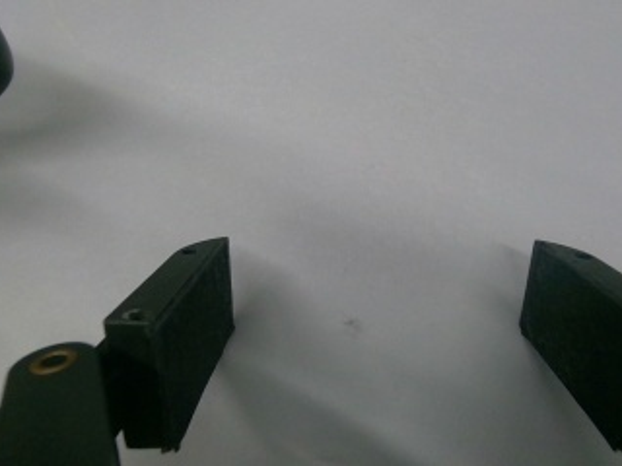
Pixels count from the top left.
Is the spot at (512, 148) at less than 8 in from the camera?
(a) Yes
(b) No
a
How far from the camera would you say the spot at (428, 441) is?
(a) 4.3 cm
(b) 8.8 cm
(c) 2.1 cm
b
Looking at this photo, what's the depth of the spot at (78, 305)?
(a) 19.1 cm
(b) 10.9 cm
b
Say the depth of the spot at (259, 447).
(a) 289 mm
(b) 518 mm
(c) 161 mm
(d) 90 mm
d
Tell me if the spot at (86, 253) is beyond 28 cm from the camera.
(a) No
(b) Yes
a
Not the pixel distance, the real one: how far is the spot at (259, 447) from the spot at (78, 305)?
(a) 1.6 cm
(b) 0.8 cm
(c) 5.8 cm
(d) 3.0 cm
c
